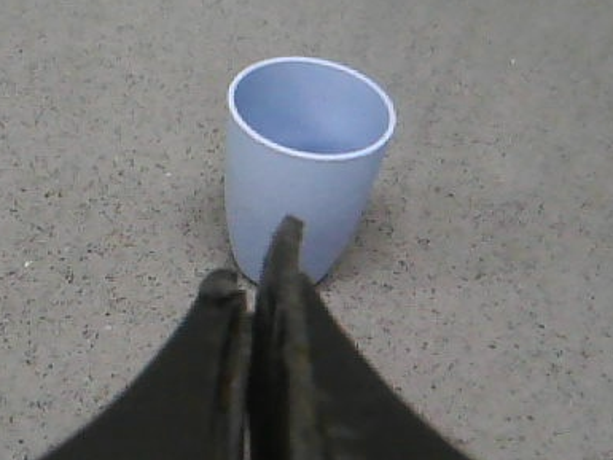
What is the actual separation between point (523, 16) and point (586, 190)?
22.9cm

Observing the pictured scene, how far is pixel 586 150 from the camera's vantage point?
548 millimetres

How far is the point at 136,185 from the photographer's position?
0.451 meters

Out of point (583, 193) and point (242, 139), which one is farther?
point (583, 193)

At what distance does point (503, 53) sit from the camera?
2.064 ft

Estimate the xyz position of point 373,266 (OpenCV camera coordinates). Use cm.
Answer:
(3.7, 2.0, 43.8)

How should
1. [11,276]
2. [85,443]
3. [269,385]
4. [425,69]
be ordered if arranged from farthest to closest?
[425,69], [11,276], [269,385], [85,443]

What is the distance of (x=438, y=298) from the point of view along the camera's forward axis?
0.429m

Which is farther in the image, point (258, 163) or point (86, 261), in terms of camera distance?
point (86, 261)

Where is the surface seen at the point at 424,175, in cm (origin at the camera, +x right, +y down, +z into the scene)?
(7.5, -3.5, 50.1)

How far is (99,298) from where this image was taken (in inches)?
15.40

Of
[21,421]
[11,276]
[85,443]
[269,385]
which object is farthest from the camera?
[11,276]

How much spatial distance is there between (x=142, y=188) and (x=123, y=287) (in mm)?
75

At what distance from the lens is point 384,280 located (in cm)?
43.2

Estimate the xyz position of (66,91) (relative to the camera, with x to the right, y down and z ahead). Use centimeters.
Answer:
(-15.9, -9.1, 50.4)

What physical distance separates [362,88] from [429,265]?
4.61 inches

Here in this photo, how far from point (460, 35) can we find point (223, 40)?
199 millimetres

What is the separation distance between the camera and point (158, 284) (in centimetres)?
40.3

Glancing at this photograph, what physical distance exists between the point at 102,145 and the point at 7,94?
0.080 metres

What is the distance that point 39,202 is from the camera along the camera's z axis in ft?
1.411

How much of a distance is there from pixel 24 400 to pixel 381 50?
38.0 centimetres

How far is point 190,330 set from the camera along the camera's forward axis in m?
0.102

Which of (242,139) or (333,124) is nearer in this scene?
(242,139)
